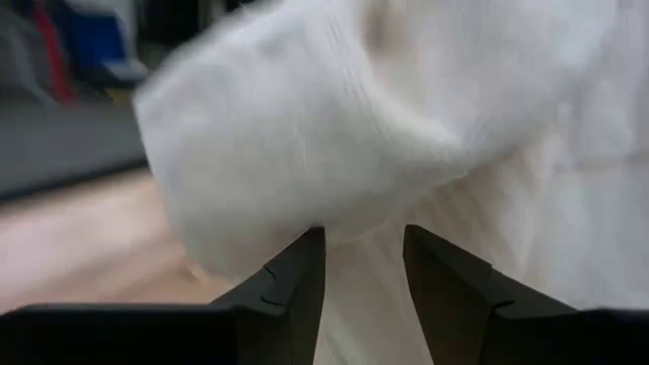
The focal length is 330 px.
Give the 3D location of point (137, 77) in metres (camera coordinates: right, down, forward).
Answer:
(-1.852, -1.057, 3.161)

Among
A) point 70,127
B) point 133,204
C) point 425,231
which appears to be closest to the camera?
point 425,231

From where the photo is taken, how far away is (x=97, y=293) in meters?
0.292

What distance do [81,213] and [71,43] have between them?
11.931 ft

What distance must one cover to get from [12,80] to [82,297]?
3749mm

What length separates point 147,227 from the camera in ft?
1.243

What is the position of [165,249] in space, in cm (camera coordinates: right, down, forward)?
(-17.6, 6.9, 35.4)

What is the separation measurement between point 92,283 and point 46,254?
66mm

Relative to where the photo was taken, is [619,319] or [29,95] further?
[29,95]

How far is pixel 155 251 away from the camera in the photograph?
0.348m

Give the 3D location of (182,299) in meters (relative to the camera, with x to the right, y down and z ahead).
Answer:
(-0.135, 0.106, 0.303)

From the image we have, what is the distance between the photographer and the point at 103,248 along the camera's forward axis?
33.8 cm

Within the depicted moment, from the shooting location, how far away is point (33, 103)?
104.17 inches

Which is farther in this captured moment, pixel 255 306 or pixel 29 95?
pixel 29 95

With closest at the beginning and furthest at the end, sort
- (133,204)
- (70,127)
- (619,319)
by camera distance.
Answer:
(619,319) → (133,204) → (70,127)

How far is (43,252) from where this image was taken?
321mm

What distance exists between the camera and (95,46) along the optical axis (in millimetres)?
3178

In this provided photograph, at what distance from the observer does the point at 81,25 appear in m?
3.030

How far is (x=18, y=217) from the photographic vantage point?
0.357 metres

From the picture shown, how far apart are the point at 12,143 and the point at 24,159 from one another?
270 mm

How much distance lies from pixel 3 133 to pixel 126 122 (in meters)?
0.723

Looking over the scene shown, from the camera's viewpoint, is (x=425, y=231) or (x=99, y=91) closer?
(x=425, y=231)
